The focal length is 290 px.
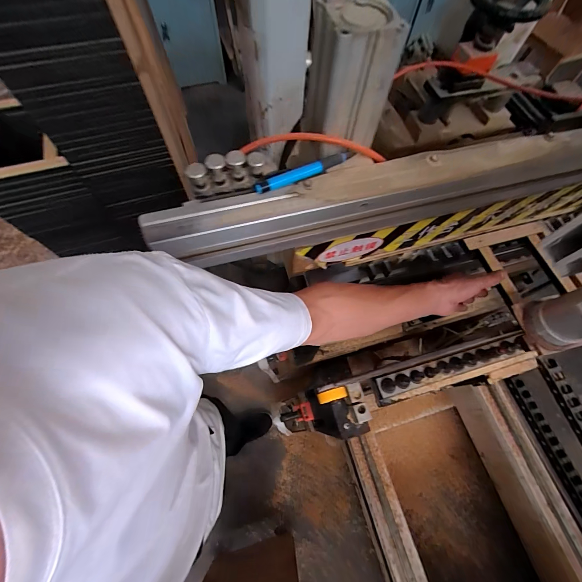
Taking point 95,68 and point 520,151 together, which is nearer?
point 520,151

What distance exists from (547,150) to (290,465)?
1430mm

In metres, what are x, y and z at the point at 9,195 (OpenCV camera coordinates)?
(-0.574, -0.195, 0.582)

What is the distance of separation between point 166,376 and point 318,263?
291mm

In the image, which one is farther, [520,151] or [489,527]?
[489,527]

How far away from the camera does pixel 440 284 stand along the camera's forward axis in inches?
19.35

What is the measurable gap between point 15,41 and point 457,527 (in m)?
2.027

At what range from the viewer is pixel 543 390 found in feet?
4.523

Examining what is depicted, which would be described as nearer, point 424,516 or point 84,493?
point 84,493

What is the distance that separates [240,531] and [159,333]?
4.904 ft

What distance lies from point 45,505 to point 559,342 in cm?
64.3

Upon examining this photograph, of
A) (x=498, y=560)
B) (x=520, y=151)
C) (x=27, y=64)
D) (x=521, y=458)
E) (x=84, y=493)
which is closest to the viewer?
(x=84, y=493)

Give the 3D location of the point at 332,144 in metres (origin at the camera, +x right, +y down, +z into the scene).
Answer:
(0.046, -0.162, 0.316)

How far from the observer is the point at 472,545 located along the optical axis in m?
1.278

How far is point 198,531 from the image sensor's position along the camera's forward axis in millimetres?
375

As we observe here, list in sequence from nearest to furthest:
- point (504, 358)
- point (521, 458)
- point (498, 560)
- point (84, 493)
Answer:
point (84, 493)
point (504, 358)
point (521, 458)
point (498, 560)

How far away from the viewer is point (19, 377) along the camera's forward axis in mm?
144

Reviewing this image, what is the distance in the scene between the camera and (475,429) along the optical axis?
4.242 ft

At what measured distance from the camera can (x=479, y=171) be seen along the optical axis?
1.149 feet

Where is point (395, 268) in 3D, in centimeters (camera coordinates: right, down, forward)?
(22.7, -4.8, 62.0)

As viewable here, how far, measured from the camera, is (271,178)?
308mm

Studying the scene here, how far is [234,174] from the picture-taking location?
312mm

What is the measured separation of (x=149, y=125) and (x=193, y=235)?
1.307 feet
